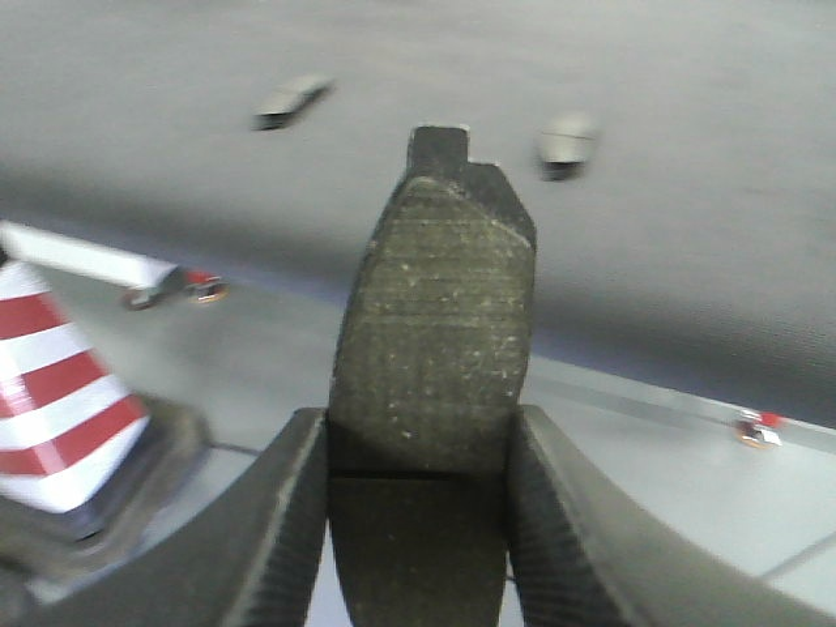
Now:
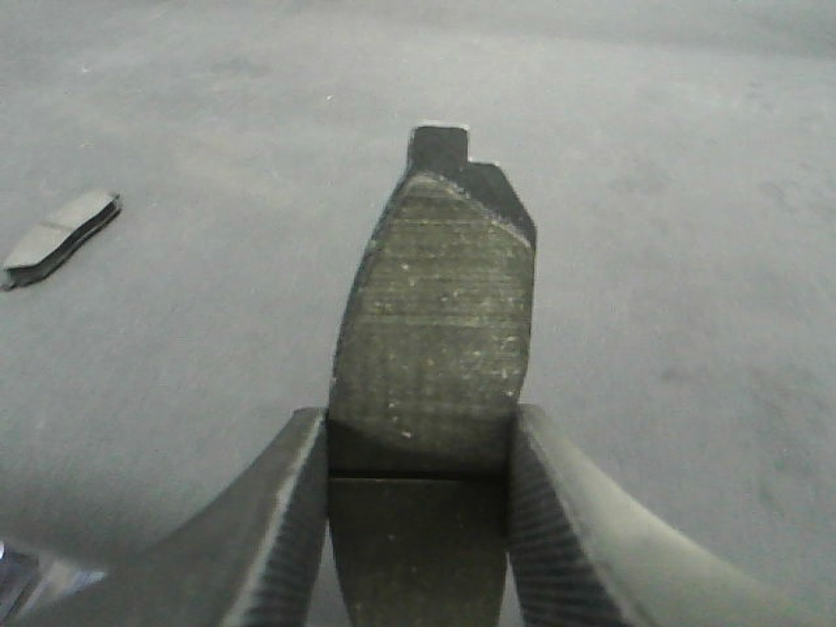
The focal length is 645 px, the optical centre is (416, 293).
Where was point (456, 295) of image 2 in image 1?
moved
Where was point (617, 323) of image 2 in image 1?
[726, 168]
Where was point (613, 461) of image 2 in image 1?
[727, 242]
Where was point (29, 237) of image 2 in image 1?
[274, 99]
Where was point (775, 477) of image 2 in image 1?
out of view
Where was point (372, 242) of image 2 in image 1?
moved
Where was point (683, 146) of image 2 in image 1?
[774, 62]
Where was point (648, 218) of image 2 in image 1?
[747, 107]
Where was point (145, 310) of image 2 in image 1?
[368, 148]
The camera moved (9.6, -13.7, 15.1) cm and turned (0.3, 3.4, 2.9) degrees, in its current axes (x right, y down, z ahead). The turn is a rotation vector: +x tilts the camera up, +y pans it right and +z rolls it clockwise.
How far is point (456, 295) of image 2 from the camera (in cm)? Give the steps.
In image 1: it moved, so can't triangulate
Depth ≈ 11.0 cm
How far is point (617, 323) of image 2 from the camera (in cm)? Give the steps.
In image 1: (726, 168)
Lens distortion: small
Corrected for the turn = (726, 168) rotated by (-0.3, -3.4, -2.9) degrees = (673, 161)
Parallax in y = 161 - 323 = -162 px
Pixels from centre = 161 - 293 = -132 px
Depth = (focal length * move down - pixels from centre * move ahead) / parallax = (645 * (-13.7) - (-132) * 15.1) / (-162) = (-8836.5 - (-1993.2)) / (-162) = -6843.3 / (-162) = 42.2 cm
